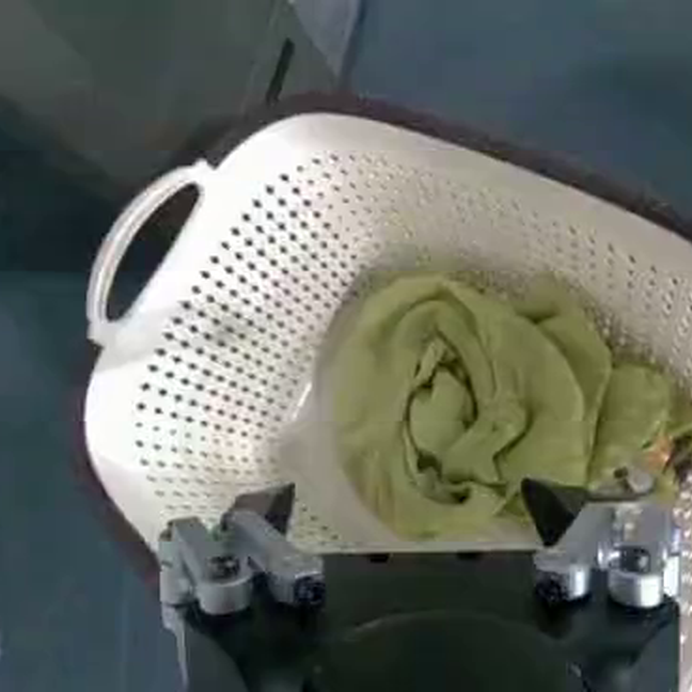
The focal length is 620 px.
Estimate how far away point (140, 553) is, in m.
0.40
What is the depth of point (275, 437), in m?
0.61
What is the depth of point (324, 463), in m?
0.60
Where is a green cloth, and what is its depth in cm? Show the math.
Location: (480, 382)
Edges: (336, 438), (608, 348)
Span in the image = sqrt((608 - 336)^2 + (438 - 348)^2) = 287 px
Physical span ≈ 25.7 cm
Distance from the camera = focal length * physical span / span in the image = 620 * 25.7 / 287 = 55.5 cm
